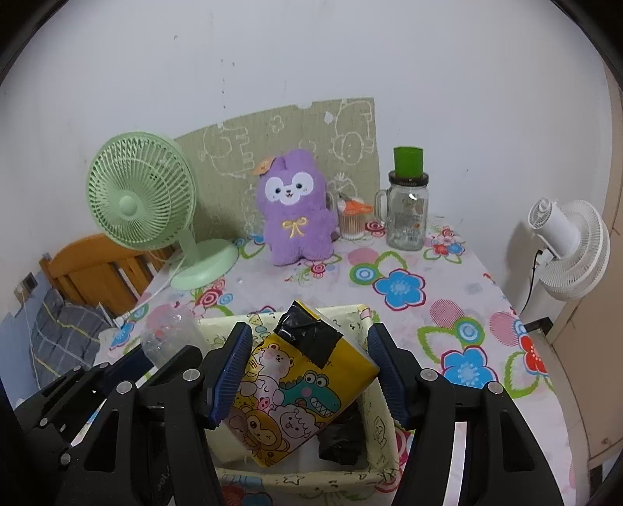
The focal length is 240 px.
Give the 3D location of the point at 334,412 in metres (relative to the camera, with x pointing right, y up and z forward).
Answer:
(0.010, -0.061, 0.087)

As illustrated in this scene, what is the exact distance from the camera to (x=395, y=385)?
7.5 cm

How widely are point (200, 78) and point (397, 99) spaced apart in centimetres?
41.2

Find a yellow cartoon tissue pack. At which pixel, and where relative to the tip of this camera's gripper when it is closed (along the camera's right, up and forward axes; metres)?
[288, 396], offset (-0.010, -0.020, -0.037)

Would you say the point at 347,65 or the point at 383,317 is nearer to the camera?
the point at 383,317

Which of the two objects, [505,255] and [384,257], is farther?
[505,255]

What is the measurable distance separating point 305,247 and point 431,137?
0.365 metres

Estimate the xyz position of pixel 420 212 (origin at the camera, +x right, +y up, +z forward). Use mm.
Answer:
(189, 93, 371)

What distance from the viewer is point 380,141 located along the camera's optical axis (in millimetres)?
435

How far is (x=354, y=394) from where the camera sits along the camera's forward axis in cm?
8.8

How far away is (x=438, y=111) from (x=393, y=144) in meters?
0.138

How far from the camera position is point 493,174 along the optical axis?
1.449ft

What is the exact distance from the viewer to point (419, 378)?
0.234 ft

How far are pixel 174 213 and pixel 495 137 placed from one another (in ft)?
2.309

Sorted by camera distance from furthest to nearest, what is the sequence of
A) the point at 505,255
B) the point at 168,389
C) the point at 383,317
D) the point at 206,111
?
the point at 505,255 → the point at 206,111 → the point at 383,317 → the point at 168,389

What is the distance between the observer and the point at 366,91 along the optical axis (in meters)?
0.373

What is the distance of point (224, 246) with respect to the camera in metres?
0.511

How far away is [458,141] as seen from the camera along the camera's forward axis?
0.411 metres
